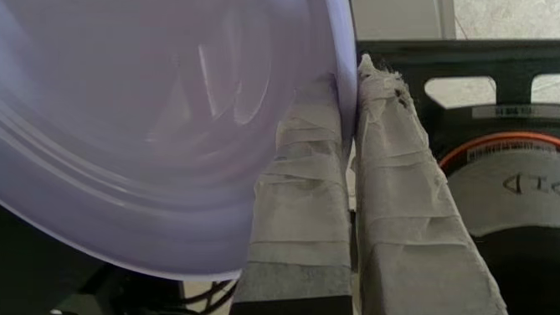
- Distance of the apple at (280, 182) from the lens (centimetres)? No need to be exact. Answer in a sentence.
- I can't find the apple in this picture.
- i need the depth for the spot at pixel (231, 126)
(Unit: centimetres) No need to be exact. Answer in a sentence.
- I'd say 20 centimeters.
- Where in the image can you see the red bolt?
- There isn't a red bolt in this view.
